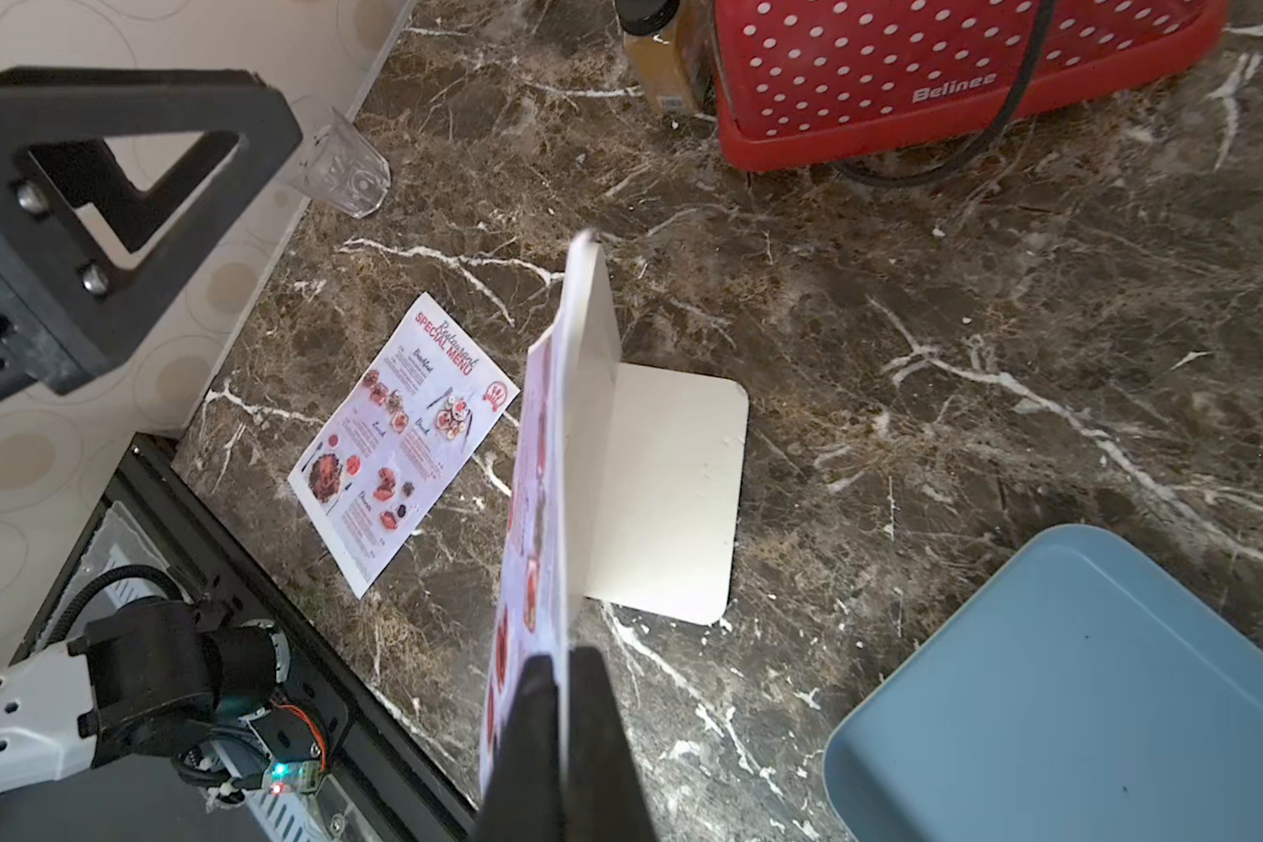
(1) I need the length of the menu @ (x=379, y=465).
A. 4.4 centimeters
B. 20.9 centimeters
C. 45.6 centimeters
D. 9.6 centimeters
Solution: B
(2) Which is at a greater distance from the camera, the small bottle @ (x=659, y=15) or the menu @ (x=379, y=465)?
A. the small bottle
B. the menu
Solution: B
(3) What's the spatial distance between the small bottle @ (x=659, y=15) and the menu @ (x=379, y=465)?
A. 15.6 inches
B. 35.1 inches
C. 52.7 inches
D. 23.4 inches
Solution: A
